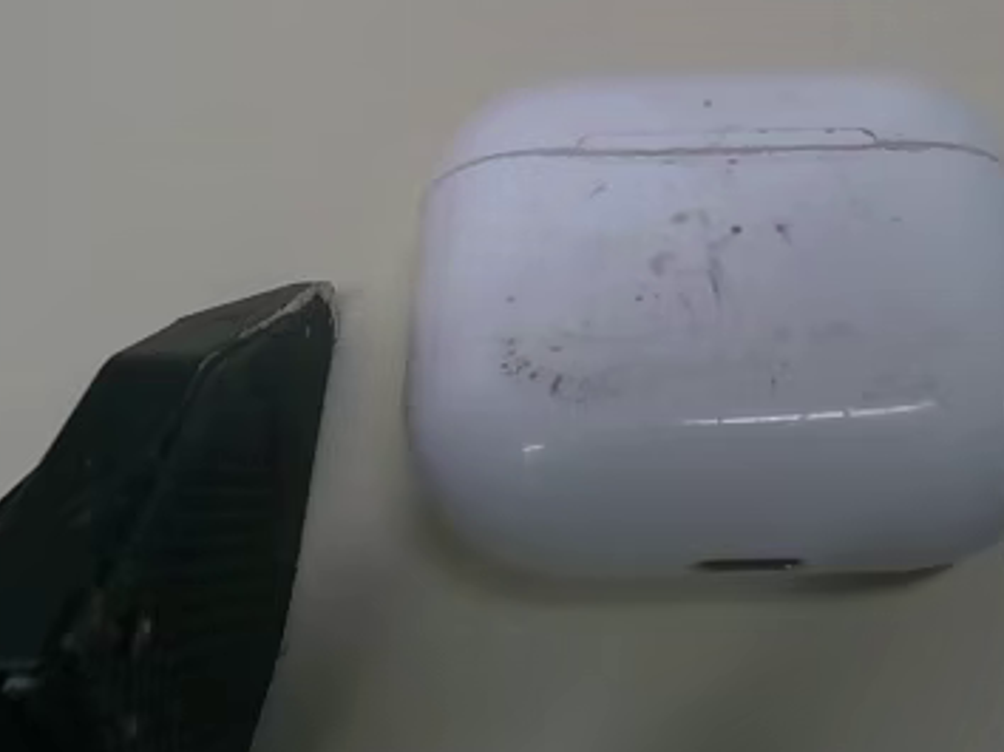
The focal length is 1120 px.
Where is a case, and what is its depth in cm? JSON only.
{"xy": [733, 322], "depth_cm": 8.2}
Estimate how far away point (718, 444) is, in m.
0.078
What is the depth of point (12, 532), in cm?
6.1
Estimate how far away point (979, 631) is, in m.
0.090
